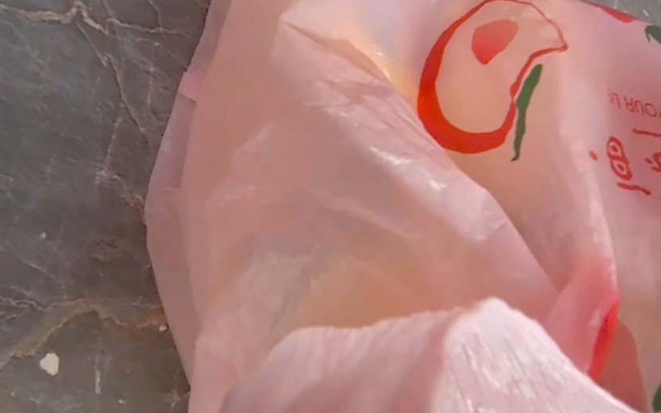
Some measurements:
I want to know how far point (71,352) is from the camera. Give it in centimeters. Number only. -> 17.1
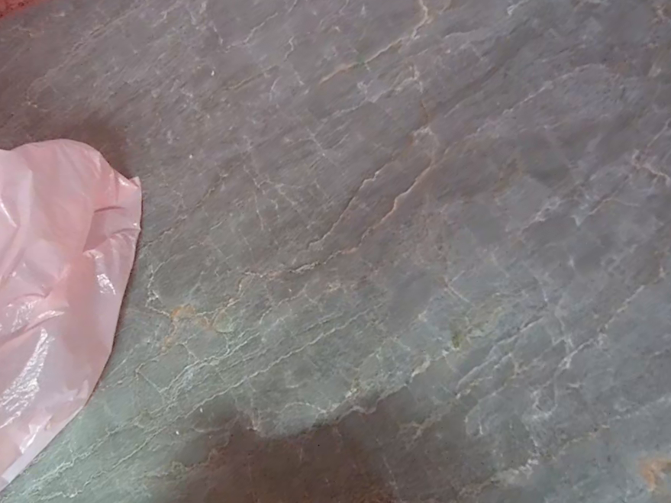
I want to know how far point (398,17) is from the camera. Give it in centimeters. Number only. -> 34.5
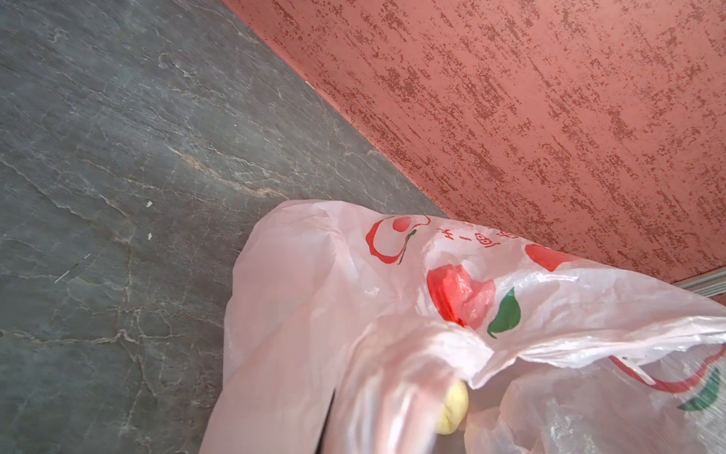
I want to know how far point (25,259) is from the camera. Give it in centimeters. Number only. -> 18.7
